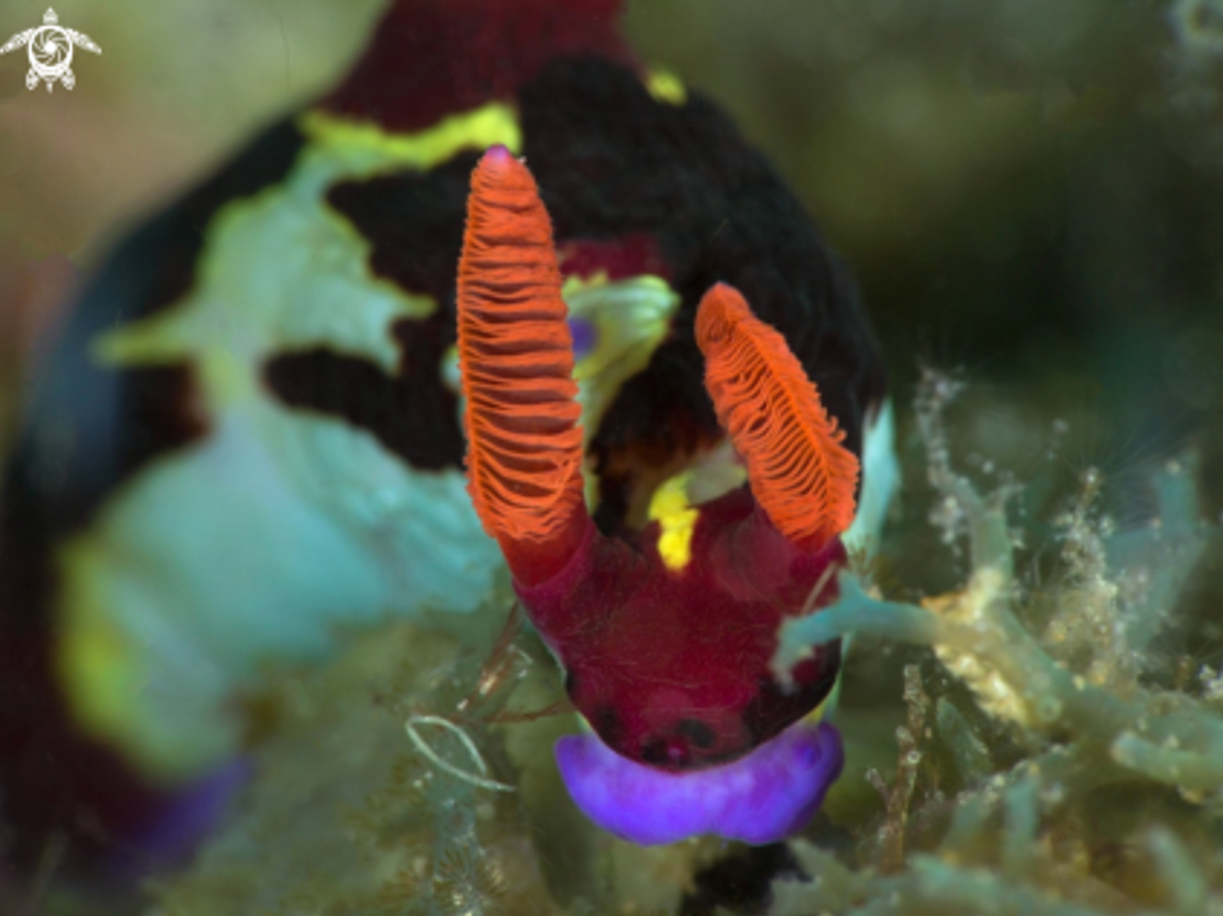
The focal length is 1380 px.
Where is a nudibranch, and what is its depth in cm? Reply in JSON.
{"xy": [666, 576], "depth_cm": 4.0}
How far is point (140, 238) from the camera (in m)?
0.045
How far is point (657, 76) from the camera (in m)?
0.048
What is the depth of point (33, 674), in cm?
4.8
